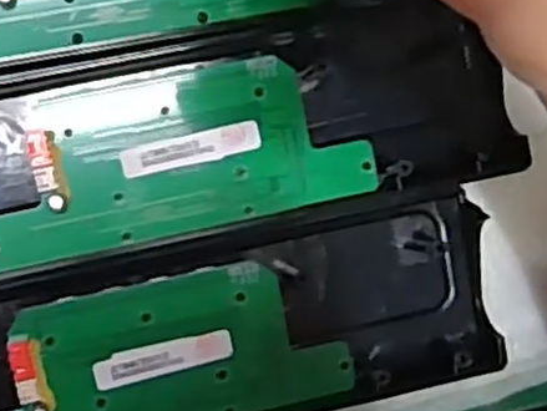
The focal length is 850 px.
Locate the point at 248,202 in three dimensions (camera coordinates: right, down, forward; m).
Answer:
(-0.009, -0.001, 0.299)

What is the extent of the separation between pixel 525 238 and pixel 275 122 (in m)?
0.109

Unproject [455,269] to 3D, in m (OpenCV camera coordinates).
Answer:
(0.068, 0.024, 0.322)

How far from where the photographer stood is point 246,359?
0.298m

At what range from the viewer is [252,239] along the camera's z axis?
304mm

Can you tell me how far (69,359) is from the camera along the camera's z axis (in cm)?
28.6

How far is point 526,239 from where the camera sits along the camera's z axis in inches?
13.09

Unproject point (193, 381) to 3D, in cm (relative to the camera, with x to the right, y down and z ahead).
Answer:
(-2.8, 6.2, 29.6)

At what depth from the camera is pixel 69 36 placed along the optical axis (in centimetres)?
29.0

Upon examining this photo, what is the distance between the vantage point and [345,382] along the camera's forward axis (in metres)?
0.306

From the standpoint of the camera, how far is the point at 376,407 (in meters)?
0.321

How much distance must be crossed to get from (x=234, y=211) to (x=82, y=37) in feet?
0.259

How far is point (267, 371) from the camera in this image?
0.980 feet

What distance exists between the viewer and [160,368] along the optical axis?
0.293 meters

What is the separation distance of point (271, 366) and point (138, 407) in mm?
49

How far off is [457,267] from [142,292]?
11.9 centimetres

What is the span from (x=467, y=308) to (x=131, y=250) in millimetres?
128

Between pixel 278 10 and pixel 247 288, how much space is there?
99 millimetres
